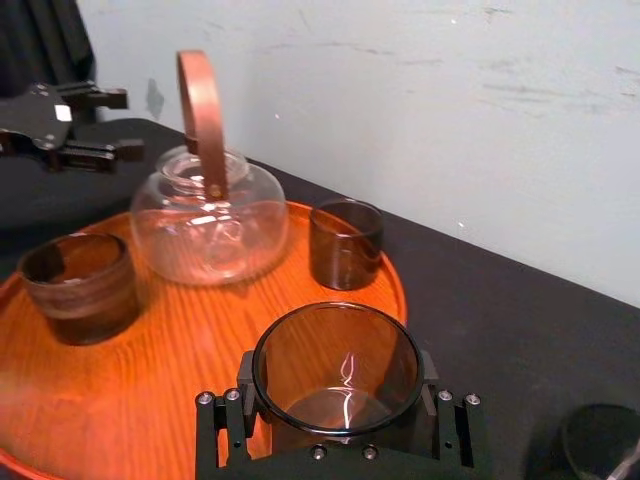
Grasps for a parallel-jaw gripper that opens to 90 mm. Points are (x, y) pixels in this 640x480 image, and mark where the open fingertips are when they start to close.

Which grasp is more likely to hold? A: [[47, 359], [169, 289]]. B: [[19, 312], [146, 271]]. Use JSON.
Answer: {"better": "B", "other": "slips"}

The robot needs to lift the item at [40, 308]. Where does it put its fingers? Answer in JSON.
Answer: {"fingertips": [[16, 308], [146, 267]]}

